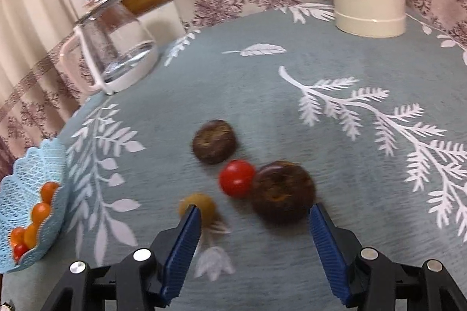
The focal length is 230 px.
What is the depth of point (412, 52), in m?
0.245
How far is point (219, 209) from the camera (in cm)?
17.7
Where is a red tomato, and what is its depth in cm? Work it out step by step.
Pixel: (236, 178)
Endpoints: (229, 196), (241, 159)
Apparent size = sqrt((241 - 229)^2 + (196 - 159)^2) = 39 px
True size ≈ 2.9 cm
Depth = focal length * true size / apparent size = 230 * 2.9 / 39 = 17.1 cm
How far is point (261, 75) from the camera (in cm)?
28.2
